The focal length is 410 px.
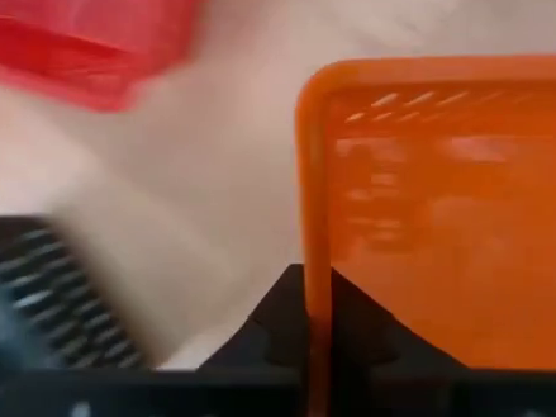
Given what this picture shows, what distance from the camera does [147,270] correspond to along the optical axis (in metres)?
0.17

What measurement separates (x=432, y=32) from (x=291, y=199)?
0.247 ft

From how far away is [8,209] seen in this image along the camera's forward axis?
0.18 m

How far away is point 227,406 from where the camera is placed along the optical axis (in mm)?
34

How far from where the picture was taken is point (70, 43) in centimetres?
15.1

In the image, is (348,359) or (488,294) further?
(488,294)

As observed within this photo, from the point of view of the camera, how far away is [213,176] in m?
0.16

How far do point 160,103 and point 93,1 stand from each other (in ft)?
0.14

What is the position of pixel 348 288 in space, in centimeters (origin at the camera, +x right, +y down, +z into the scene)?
(1.5, 1.7, 8.7)

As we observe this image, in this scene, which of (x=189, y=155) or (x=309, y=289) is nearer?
(x=309, y=289)

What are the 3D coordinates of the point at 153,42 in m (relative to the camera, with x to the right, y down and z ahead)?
(-0.046, -0.061, 0.150)

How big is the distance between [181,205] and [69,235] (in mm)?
54

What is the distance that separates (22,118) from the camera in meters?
0.17

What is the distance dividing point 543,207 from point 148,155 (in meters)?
0.14

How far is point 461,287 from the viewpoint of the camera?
14.2 centimetres

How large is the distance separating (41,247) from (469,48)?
17.1 centimetres

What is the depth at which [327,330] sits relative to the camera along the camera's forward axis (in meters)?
0.08

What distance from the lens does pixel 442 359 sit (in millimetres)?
61

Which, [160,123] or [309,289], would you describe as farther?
[160,123]

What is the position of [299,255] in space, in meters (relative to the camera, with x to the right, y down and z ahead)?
(0.008, 0.019, 0.163)
